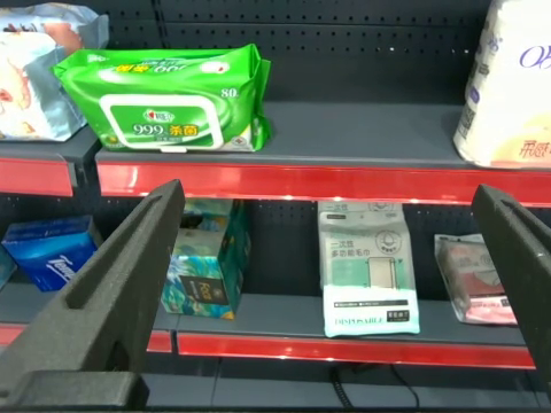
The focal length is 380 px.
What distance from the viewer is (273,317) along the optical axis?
702 mm

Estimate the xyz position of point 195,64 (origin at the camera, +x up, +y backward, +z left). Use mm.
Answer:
(136, -374, 75)

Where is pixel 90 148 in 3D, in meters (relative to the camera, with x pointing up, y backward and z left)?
(0.064, -0.443, 0.205)

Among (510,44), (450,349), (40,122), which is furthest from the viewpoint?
(450,349)

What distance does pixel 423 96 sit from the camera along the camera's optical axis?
1.732 ft

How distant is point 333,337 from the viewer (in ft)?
2.17

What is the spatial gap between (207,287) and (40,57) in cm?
38.6

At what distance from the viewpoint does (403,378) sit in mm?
947

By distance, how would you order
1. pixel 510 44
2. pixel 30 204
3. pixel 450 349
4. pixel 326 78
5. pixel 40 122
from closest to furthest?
pixel 510 44, pixel 40 122, pixel 326 78, pixel 450 349, pixel 30 204

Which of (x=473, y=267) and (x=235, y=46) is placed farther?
(x=473, y=267)

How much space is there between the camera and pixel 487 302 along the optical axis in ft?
2.23

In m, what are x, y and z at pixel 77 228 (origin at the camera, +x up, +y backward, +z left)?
(-0.040, -0.695, 0.344)

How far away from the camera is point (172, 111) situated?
384 millimetres

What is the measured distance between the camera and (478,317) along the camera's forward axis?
67.3 centimetres

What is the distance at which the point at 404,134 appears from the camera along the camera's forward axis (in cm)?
45.4

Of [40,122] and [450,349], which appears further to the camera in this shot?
[450,349]

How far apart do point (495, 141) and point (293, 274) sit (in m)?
0.48

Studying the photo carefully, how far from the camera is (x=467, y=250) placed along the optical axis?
75.6 centimetres

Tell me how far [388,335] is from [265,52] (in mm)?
531

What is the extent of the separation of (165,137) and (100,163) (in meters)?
0.09

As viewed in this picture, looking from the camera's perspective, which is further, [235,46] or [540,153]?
[235,46]

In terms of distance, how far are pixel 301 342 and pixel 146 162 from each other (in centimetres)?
41.5

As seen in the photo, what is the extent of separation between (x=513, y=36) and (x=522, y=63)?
0.085 feet
